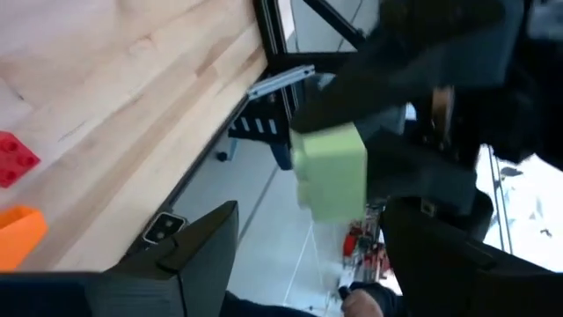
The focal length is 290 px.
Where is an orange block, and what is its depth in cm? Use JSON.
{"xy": [22, 220], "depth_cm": 22.4}
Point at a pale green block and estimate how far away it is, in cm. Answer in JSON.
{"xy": [329, 153], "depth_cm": 9.3}
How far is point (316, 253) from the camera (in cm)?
415.2
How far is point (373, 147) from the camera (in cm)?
14.7
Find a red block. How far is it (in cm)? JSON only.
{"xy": [18, 158], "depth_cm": 22.7}
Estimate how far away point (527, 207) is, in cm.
343.1
